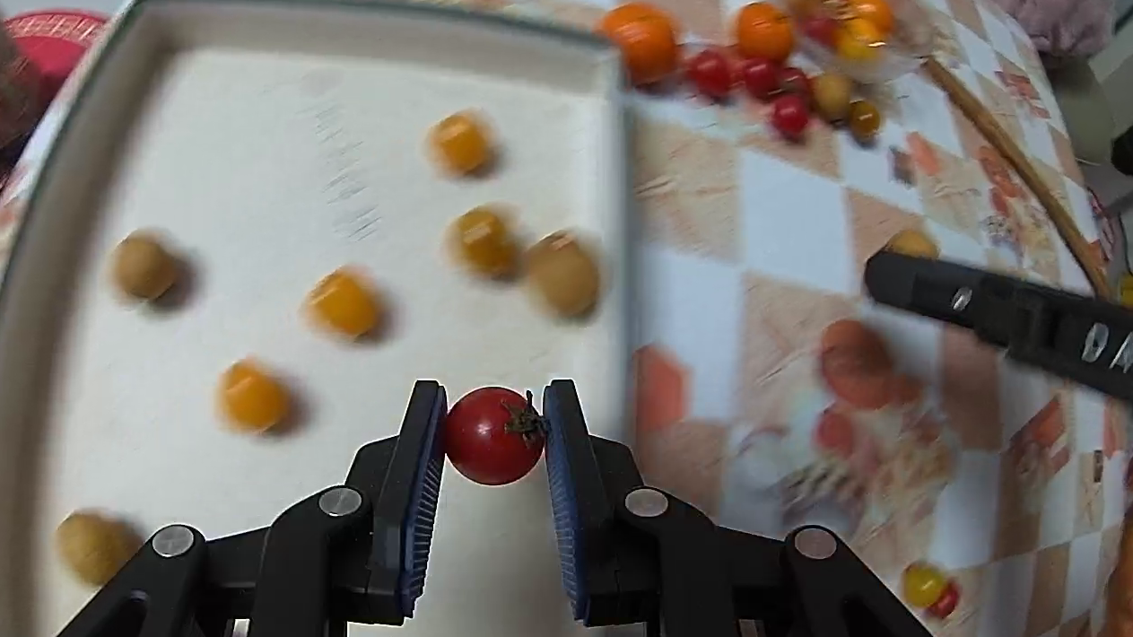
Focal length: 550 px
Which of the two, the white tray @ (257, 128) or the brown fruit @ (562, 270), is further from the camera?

the white tray

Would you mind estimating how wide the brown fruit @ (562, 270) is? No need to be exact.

21 millimeters

